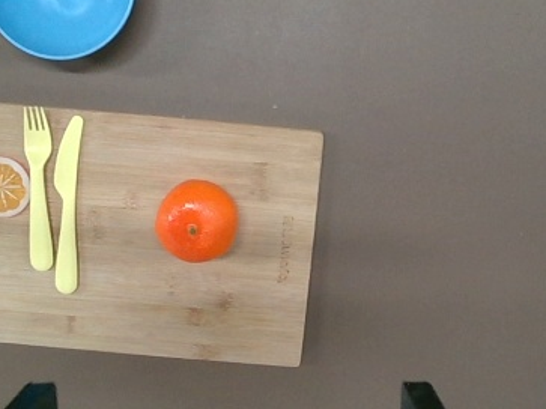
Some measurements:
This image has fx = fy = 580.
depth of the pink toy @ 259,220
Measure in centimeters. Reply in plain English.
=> I can't spot any pink toy.
Is the gap between the camera and pixel 251,402 smaller than 100 cm? Return a boolean.
=> true
I want to know how far the cutting board @ 143,304 is from the camera. Measure in centimeters. Reply in plain English.
=> Depth: 58.0 cm.
